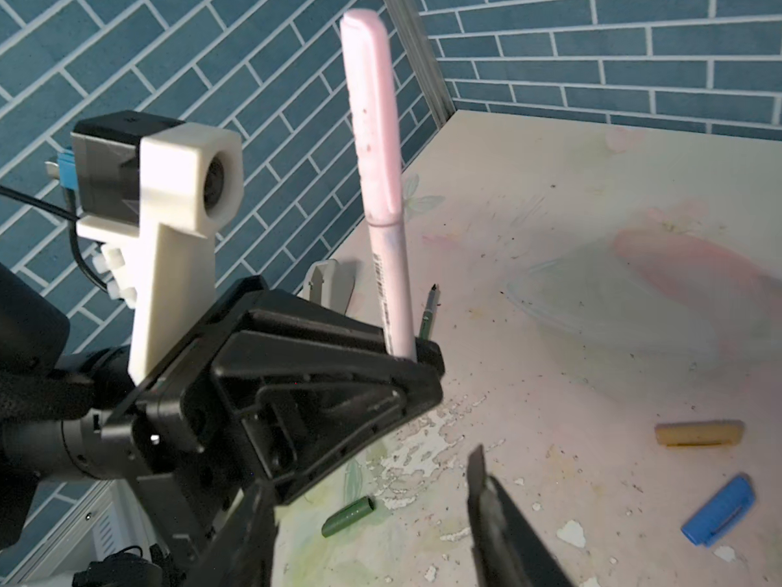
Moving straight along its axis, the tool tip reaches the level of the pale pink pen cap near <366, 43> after 6.9cm.
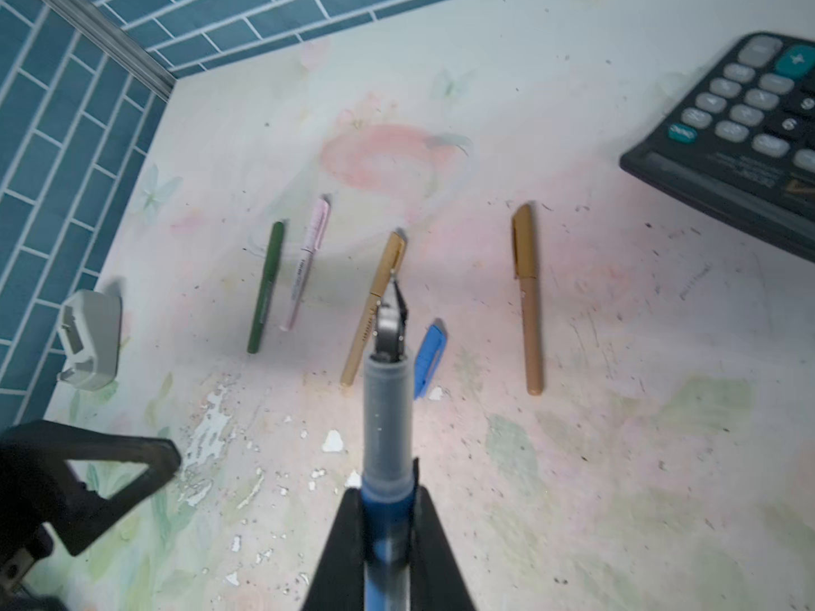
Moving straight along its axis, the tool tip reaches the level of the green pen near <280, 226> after 35.5cm.
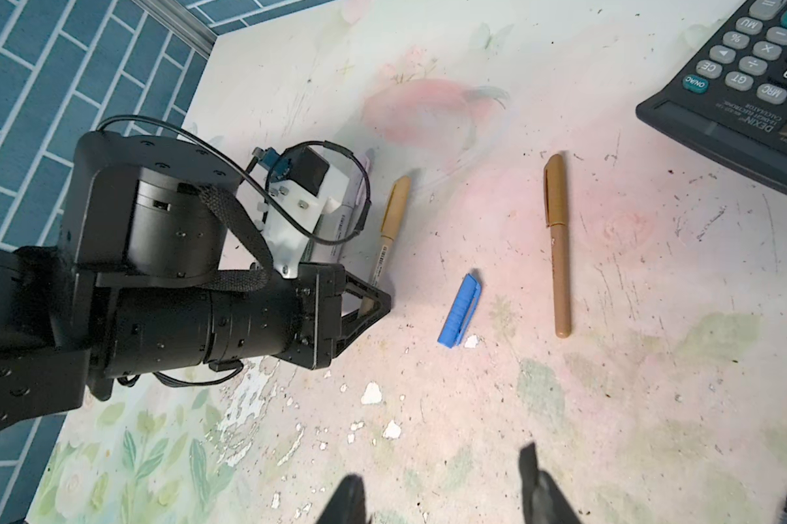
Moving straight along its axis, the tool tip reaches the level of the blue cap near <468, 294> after 24.2cm.
